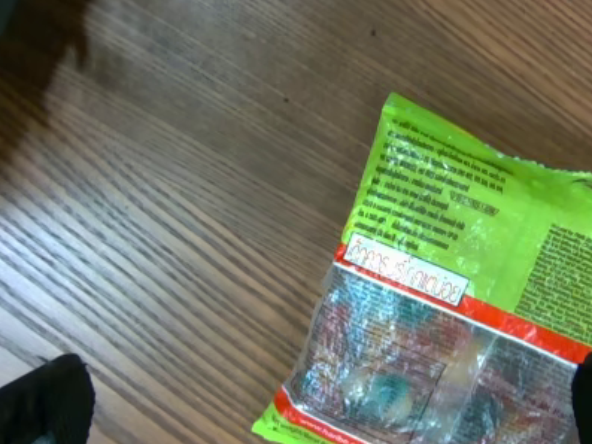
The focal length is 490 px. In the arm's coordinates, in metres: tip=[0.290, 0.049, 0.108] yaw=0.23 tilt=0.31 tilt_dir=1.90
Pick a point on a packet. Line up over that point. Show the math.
Packet: at (510, 261)
Where the gripper would land: (341, 255)
Gap right in the image ≈ 0.066 m
Gap up in the image ≈ 0.001 m
Image right, in the arm's axes = (cos(yaw), sin(yaw)) = (cos(0.23), sin(0.23)) = (0.974, 0.228)
Image up, in the arm's axes = (-sin(yaw), cos(yaw)) = (-0.228, 0.974)
Move = gap right × image right + gap up × image up = 0.066 × (0.974, 0.228) + 0.001 × (-0.228, 0.974) = (0.064, 0.016) m
New position = tip + move = (0.290, 0.049) + (0.064, 0.016) = (0.354, 0.065) m
Length of the move = √(0.064² + 0.016²) = 0.066 m
Lined up already (within 0.02 m)? 0.066 ≥ 0.02, so no
